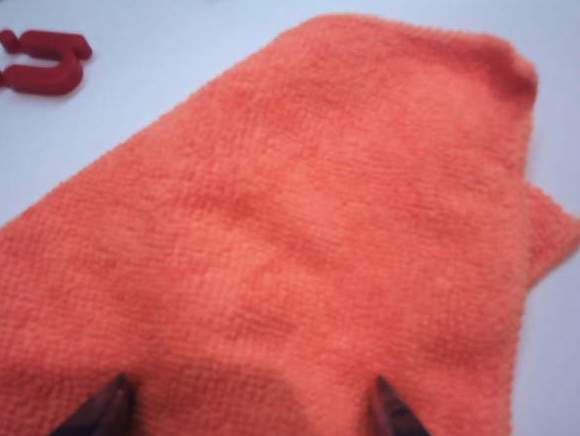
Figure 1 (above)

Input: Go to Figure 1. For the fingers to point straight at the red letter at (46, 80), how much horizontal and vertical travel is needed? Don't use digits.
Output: Left: seven centimetres, up: five centimetres.
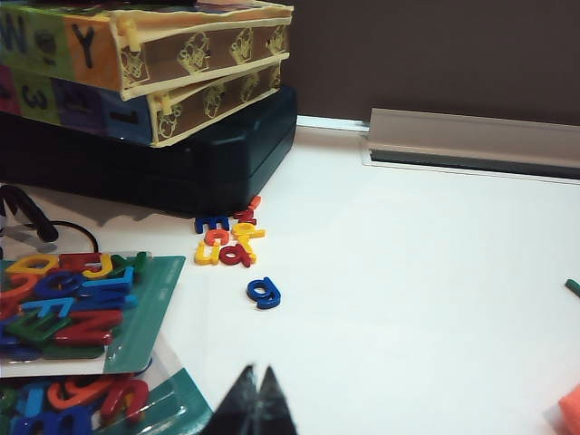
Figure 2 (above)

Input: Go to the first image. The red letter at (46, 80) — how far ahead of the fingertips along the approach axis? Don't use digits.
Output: Eight centimetres.
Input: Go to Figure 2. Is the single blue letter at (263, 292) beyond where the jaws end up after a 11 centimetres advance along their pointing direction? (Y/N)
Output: Y.
